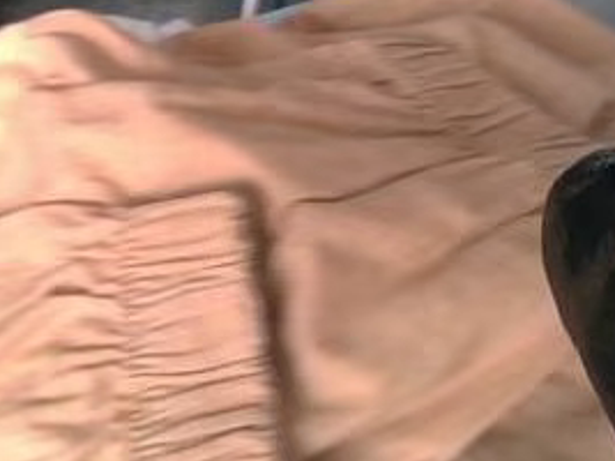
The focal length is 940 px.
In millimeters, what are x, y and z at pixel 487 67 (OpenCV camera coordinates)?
(53, -49, 281)

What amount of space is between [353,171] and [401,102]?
3.9 cm

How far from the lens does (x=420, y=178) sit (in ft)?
0.782

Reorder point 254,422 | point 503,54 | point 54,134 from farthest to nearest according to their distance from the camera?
point 503,54
point 54,134
point 254,422

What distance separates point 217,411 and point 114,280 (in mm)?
40

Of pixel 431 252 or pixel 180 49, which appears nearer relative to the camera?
pixel 431 252

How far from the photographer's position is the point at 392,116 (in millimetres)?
255

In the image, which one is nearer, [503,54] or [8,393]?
[8,393]

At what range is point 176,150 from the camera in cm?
22.1

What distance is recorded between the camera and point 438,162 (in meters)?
0.245

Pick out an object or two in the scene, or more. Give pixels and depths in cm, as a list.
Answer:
- tan garment (249, 335): 20.3 cm

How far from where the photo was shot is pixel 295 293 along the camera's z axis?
0.692ft

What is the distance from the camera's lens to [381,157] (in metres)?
0.239

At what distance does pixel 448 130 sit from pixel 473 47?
0.044 m

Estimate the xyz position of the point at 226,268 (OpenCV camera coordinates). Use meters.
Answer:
(-0.018, 0.008, 0.207)

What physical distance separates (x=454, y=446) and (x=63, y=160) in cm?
11.8

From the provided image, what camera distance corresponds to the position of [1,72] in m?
0.263

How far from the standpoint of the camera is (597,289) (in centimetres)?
9.5
